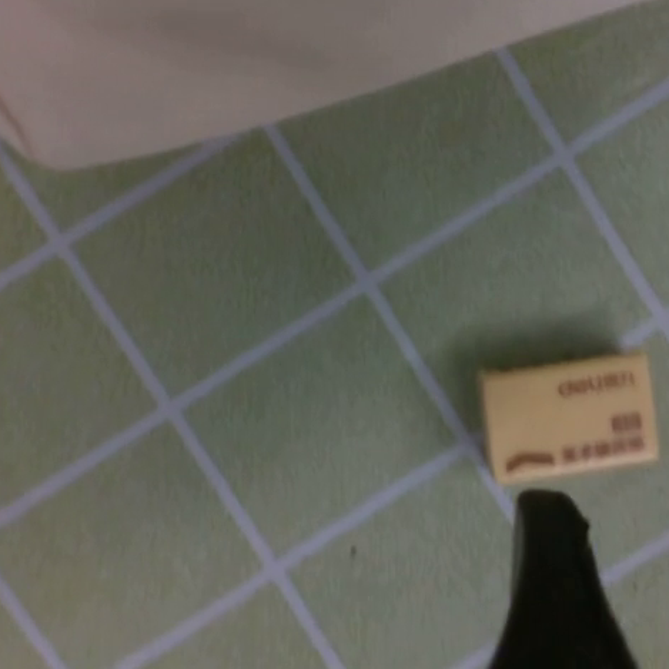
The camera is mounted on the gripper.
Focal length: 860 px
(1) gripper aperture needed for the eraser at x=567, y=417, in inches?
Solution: About 1.0in
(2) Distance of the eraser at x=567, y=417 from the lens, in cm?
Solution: About 18.7cm
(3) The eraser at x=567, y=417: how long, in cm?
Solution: About 3.7cm
